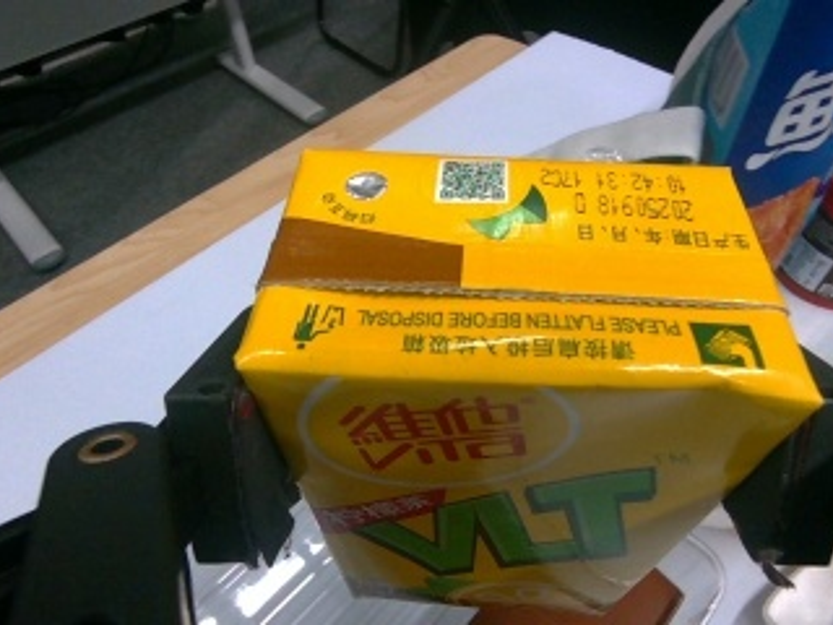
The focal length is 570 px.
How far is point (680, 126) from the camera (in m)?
0.21
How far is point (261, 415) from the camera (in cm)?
7.4
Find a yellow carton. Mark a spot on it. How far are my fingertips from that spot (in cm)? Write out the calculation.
Where the fingertips would meet: pixel (490, 323), depth ≈ 11.2 cm
Yellow carton: pixel (521, 368), depth ≈ 6.5 cm
Ahead = object depth - fingertip depth = 6.5 - 11.2 = -4.7 cm
Right of the fingertips ≈ -0.1 cm
Down from the fingertips ≈ 0.4 cm
Straight-line distance = √(ahead² + right² + down²) = √((-4.7)² + (-0.1)² + 0.4²) = 4.7 cm
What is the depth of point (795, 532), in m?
0.07
